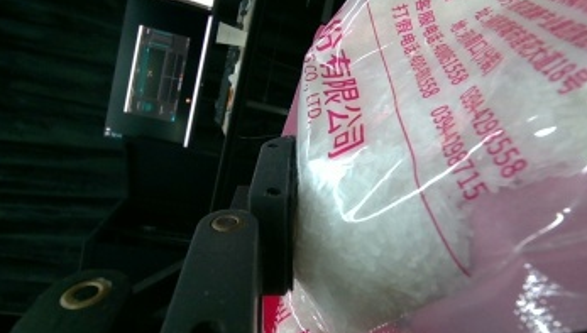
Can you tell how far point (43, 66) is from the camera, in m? 1.94 meters
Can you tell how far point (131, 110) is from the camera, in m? 1.72 meters
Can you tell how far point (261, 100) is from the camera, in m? 1.83 meters
